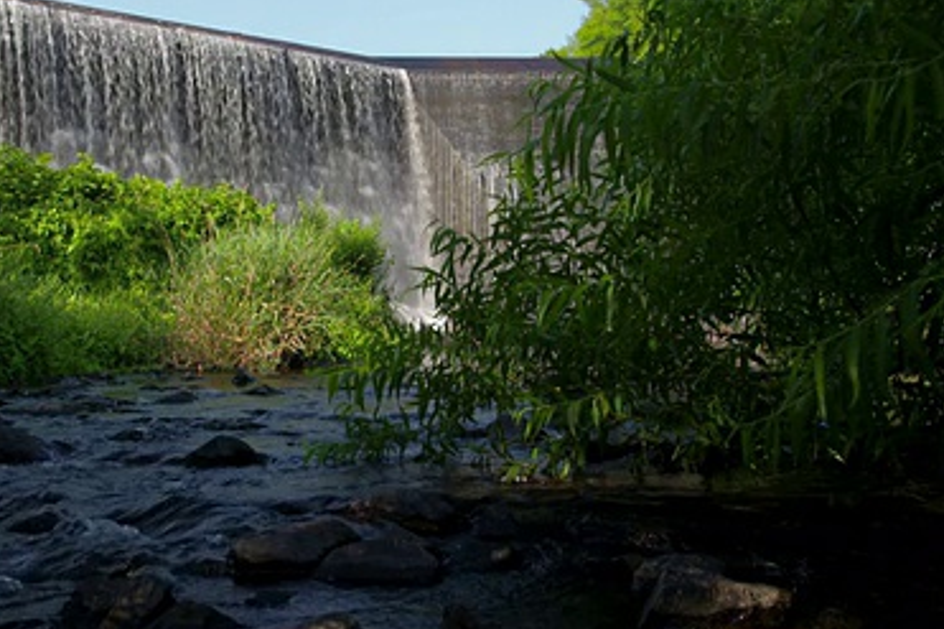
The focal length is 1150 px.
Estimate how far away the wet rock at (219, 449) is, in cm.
498.8
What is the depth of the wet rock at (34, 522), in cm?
371.3
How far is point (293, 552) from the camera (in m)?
3.148
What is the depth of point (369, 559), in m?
3.062
